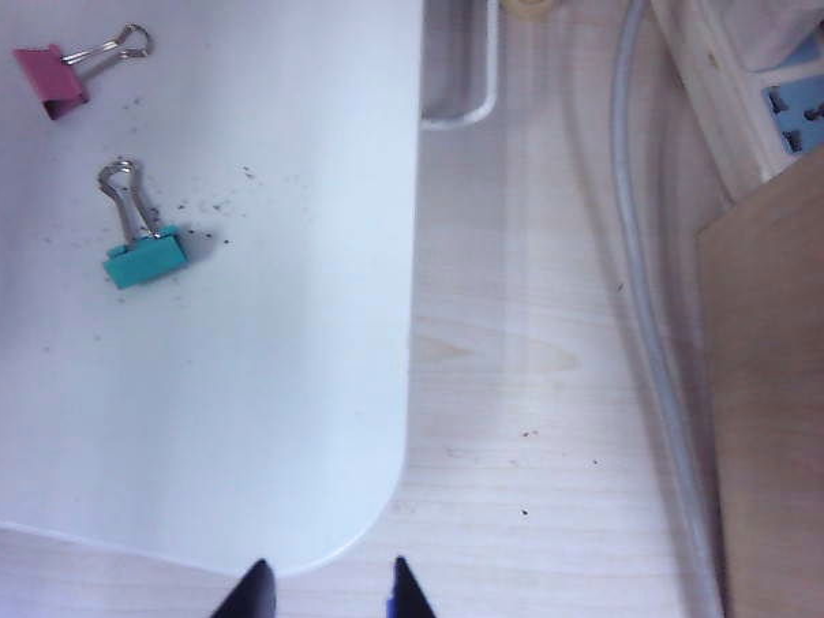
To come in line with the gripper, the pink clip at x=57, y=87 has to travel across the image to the right.
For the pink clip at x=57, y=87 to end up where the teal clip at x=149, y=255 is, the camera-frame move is 40 millimetres right, 64 millimetres down and 16 millimetres back.
